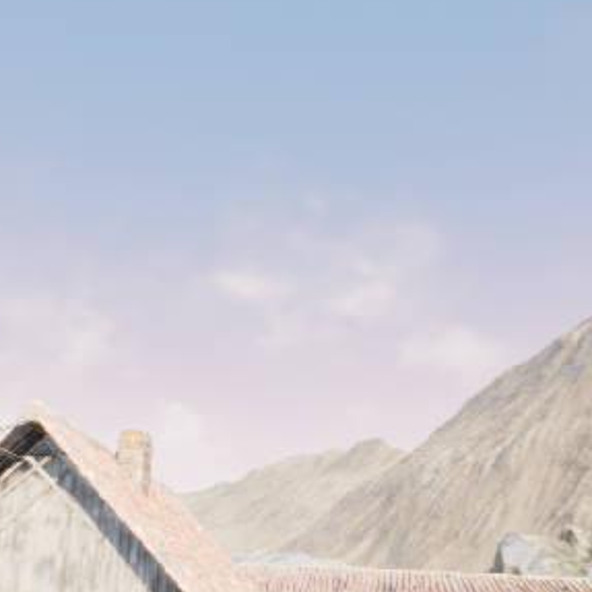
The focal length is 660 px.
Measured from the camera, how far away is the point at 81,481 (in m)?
9.67

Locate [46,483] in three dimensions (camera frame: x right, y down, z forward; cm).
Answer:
(-398, 299, 972)

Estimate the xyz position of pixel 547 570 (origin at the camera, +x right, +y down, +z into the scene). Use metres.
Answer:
(10.01, 11.19, 26.54)

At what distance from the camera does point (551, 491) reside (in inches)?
2211

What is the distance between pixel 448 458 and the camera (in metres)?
74.9

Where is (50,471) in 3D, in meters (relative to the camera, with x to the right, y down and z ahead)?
(-3.93, 2.81, 9.80)

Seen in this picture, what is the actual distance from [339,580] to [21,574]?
1212 centimetres

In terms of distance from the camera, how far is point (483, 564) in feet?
164

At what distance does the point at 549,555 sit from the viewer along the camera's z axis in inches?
1103

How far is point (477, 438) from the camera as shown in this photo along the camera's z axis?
77.4 m

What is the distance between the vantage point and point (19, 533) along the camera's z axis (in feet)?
30.8

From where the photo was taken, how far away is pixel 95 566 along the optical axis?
905 centimetres

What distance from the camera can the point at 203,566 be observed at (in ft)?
34.3

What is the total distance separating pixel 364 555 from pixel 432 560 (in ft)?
35.4
